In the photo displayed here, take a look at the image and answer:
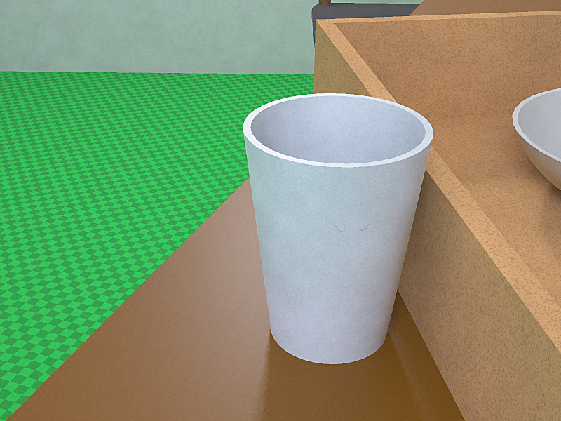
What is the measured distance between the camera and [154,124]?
244.2 cm

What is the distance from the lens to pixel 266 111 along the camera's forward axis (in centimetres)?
34.5

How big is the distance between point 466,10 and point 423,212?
0.562 meters

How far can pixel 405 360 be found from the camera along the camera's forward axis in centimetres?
35.3

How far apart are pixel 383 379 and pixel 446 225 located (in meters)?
0.070

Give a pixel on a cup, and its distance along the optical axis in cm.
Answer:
(334,216), 30.6 cm

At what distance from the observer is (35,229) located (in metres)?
1.889

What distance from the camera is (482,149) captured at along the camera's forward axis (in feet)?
1.777

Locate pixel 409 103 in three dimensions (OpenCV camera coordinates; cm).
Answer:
(9.0, -7.5, 57.8)

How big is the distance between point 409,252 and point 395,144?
0.182 feet

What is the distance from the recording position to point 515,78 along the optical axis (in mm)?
582

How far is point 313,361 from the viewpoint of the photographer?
0.351 m

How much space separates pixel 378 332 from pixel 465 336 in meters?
0.047

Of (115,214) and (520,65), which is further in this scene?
(115,214)

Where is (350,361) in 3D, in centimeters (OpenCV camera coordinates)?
(3.0, 6.5, 35.1)

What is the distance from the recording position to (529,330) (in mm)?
259

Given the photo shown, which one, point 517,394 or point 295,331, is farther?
point 295,331

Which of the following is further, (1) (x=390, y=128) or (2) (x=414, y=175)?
(1) (x=390, y=128)
